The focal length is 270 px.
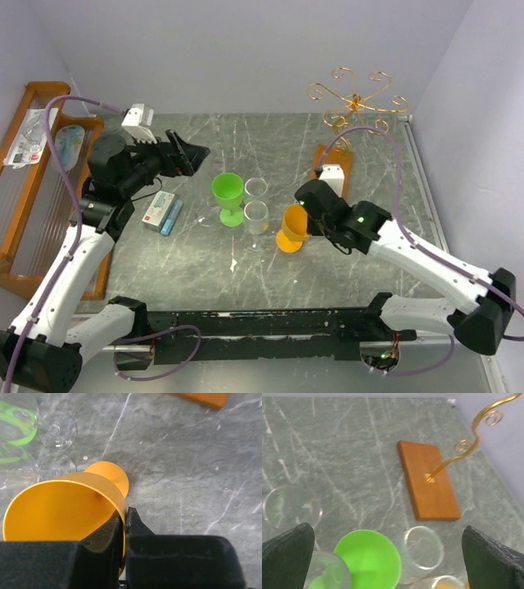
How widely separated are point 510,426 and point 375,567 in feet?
2.222

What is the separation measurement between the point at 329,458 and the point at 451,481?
1.065 ft

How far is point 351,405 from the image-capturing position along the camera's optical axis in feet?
2.220

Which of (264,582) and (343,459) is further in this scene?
(343,459)

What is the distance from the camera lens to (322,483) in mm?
524

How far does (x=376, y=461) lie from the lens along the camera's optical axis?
0.617 metres

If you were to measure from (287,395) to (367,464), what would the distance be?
0.768ft

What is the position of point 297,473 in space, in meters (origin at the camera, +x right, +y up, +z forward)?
(-0.183, 0.033, 0.511)

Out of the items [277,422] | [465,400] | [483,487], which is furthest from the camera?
[465,400]

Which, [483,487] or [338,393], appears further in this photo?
[483,487]

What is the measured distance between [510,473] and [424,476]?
0.365 m

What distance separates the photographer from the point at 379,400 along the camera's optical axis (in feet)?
2.415

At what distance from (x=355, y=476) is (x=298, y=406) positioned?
0.206 meters

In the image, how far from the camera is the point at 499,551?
0.322 ft

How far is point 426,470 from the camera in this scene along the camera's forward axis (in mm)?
652

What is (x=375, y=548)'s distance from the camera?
34.1cm

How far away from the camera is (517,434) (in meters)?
0.804

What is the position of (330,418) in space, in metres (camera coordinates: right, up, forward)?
(-0.145, 0.168, 0.621)

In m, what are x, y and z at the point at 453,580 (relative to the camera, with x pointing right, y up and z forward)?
(0.077, -0.114, 0.331)

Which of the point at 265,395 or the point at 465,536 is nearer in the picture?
the point at 465,536

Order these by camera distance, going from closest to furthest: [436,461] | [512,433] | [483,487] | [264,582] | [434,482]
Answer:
[264,582] → [434,482] → [436,461] → [483,487] → [512,433]

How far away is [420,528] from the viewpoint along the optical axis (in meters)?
0.351

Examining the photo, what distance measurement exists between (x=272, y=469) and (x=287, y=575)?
42.4 cm
